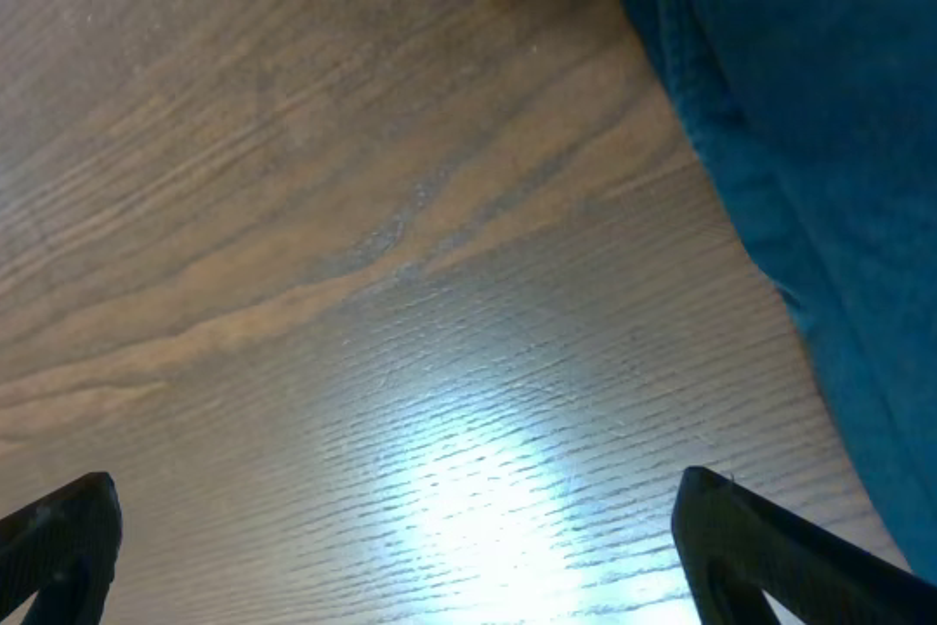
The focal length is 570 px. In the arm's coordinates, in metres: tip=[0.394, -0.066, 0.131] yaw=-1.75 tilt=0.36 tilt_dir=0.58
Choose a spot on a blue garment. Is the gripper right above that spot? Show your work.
Blue garment: at (814, 174)
Where the gripper would land: (481, 339)
Gap right in the image ≈ 0.105 m
Gap up in the image ≈ 0.064 m
Image right, in the arm's axes = (cos(yaw), sin(yaw)) = (cos(-1.75), sin(-1.75)) = (-0.178, -0.984)
Image up, in the arm's axes = (-sin(yaw), cos(yaw)) = (0.984, -0.178)
Move = gap right * image right + gap up * image up = 0.105 * (-0.178, -0.984) + 0.064 * (0.984, -0.178) = (0.044, -0.115) m
Target = tip + move = (0.394, -0.066) + (0.044, -0.115) = (0.438, -0.181) m
Distance to move = sqrt(0.044^2 + (-0.115)^2) = 0.123 m
Lined up (within 0.02 m)? 0.123 >= 0.02, so no
